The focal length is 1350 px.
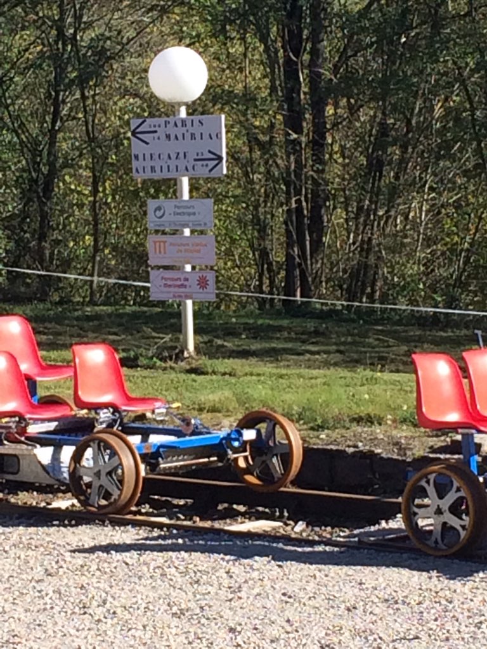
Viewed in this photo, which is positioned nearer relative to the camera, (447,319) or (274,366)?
(274,366)

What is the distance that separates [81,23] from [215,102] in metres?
3.38

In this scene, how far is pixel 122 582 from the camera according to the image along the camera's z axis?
6980 millimetres

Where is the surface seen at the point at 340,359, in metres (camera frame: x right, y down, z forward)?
(1.17, 0.42, 16.25)

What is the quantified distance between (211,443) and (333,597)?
323 centimetres

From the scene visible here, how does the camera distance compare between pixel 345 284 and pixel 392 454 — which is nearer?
pixel 392 454

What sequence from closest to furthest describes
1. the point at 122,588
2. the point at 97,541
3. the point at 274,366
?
the point at 122,588 < the point at 97,541 < the point at 274,366

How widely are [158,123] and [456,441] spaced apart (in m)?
6.16

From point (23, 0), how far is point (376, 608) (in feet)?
64.7

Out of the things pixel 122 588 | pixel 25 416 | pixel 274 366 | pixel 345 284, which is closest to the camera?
pixel 122 588

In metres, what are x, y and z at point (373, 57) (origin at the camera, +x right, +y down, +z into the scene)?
(2.16, -4.42, 22.27)

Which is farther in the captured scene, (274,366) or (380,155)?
(380,155)

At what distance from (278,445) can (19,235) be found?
18.4 meters

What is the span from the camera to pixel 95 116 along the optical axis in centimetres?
2605

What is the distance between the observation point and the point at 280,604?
21.2ft

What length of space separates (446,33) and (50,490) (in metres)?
12.7

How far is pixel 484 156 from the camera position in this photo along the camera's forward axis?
2180 centimetres

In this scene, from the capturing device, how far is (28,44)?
25703 millimetres

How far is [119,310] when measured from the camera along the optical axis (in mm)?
22312

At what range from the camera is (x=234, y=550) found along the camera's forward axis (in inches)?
311

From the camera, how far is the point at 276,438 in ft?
32.9

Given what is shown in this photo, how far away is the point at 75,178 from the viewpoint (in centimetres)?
2800

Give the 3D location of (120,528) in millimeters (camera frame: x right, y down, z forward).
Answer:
(-802, 1329, 8742)
